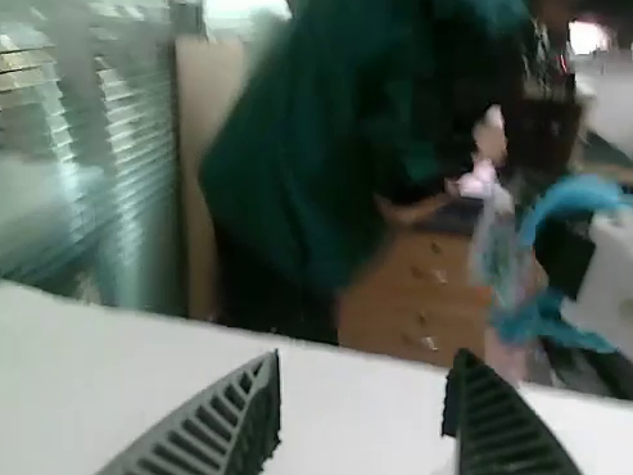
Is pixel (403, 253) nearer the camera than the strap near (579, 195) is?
no

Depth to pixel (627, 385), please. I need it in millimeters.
1939 millimetres

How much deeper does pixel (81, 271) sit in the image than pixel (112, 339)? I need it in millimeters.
365 millimetres

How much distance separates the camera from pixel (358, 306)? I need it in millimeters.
1450 millimetres

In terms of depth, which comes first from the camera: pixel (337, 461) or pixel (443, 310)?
pixel (337, 461)

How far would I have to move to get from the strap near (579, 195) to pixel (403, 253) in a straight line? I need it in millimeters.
1168 millimetres

